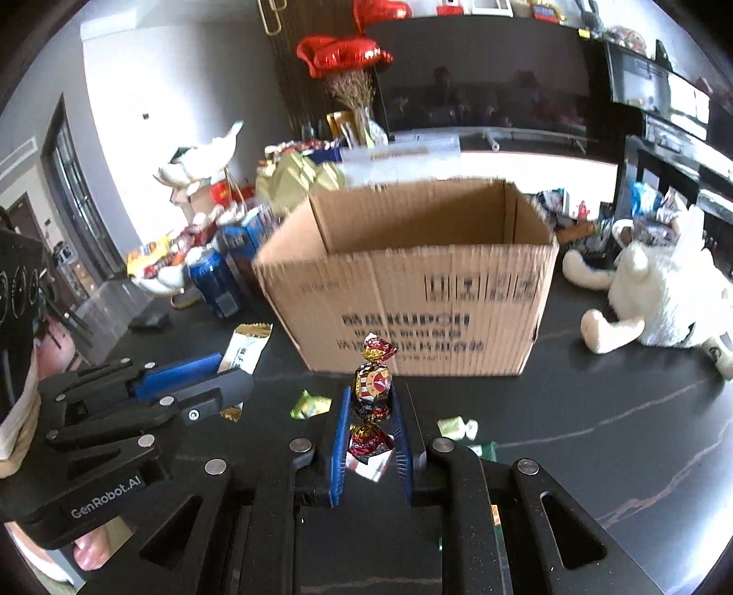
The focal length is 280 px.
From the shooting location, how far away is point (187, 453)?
0.836ft

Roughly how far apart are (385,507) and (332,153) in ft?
4.829

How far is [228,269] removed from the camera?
40.1cm

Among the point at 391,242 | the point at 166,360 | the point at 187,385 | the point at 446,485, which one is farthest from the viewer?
the point at 166,360

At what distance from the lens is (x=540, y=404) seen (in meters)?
0.227

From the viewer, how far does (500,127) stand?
116.3cm

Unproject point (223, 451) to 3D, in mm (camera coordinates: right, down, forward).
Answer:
(-163, 151, 254)

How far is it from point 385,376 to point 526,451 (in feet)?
0.582

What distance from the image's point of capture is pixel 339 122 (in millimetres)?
1329

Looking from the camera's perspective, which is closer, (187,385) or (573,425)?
(187,385)

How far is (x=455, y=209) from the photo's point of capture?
0.953 feet

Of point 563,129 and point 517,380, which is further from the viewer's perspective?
point 563,129

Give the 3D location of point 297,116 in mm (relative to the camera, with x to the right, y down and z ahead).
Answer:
(-477, -1284, 1446)

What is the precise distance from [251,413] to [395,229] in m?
0.272

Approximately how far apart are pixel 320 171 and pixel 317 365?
35.1 cm

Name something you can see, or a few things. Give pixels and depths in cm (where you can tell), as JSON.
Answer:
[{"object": "pale green candy", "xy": [311, 403], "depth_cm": 27.0}, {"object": "dark table", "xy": [595, 435], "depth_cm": 18.4}, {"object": "white plush toy", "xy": [650, 293]}, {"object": "box", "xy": [412, 293], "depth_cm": 20.1}, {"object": "red-and-gold twist-wrapped candy", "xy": [372, 384], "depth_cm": 11.8}]

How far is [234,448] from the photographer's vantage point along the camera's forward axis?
0.256m

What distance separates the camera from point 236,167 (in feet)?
7.896
